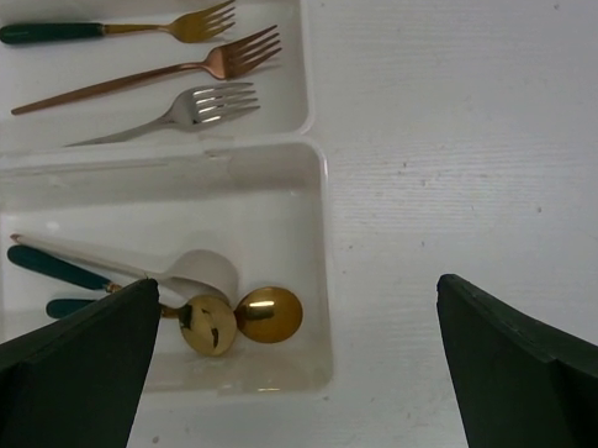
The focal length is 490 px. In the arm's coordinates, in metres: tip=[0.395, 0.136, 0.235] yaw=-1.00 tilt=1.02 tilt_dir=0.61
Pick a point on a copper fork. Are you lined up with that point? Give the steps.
Copper fork: pixel (233, 59)
Where the gripper would land if lowered vertically: (328, 291)
Gap right in the picture: about -0.066 m
Gap up in the picture: about 0.172 m
Picture right, in the arm's axes = (cos(yaw), sin(yaw)) = (cos(-1.00), sin(-1.00)) = (0.540, -0.841)
Picture up, in the arm's axes = (-sin(yaw), cos(yaw)) = (0.841, 0.540)
Move = gap right * picture right + gap up * picture up = -0.066 * (0.540, -0.841) + 0.172 * (0.841, 0.540) = (0.109, 0.148) m
Goal = tip + move = (0.395, 0.136) + (0.109, 0.148) = (0.504, 0.284) m
Distance to move = sqrt(0.109^2 + 0.148^2) = 0.184 m
Lined up (within 0.02 m)? 0.184 >= 0.02, so no
